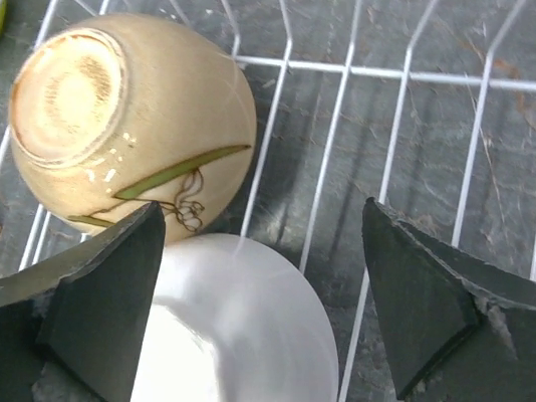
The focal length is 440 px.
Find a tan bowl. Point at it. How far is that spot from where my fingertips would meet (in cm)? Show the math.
Where the fingertips would meet: pixel (262, 211), depth ≈ 15.0 cm
Tan bowl: pixel (135, 120), depth ≈ 16.5 cm
Ahead = object depth − fingertip depth = 16.5 − 15.0 = 1.5 cm
Right of the fingertips ≈ -4.9 cm
Down from the fingertips ≈ -3.3 cm
Straight-line distance = √(ahead² + right² + down²) = √(1.5² + (-4.9)² + (-3.3)²) = 6.1 cm
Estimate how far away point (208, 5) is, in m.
0.275
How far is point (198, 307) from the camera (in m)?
0.152
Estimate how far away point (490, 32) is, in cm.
21.3
